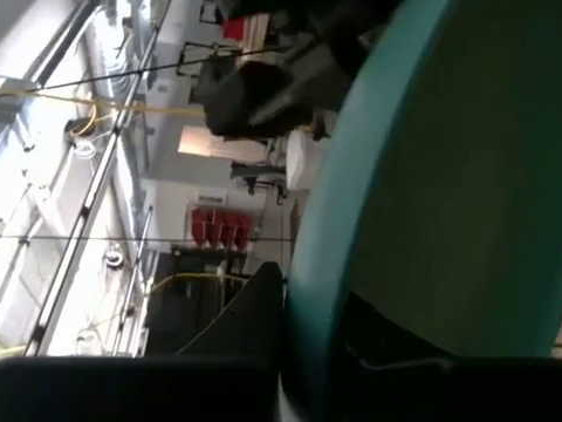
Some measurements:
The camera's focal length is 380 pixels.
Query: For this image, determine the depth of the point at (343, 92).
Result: 17.0 cm
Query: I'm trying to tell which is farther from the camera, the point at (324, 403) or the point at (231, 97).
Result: the point at (231, 97)
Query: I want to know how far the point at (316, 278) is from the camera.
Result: 7.2 cm
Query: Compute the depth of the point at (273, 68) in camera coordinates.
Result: 20.7 cm
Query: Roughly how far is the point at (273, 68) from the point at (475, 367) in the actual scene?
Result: 19.5 cm
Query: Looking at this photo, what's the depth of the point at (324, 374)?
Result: 6.7 cm
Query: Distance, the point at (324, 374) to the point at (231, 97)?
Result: 16.2 cm
